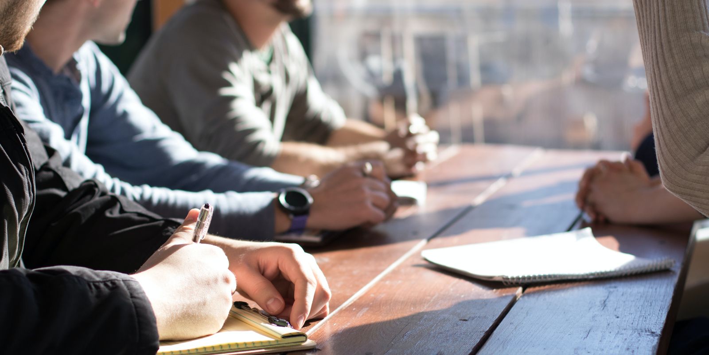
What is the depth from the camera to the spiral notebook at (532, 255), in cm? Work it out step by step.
Edge pixels: (421, 253), (673, 263)
Physical size across the line of sight ≈ 37.9 cm
Apparent size = √((673 − 421)² + (263 − 253)²) = 252 px
Focal length ≈ 700 px
Depth = focal length × physical size / apparent size = 700 × 37.9 / 252 = 105.3 cm
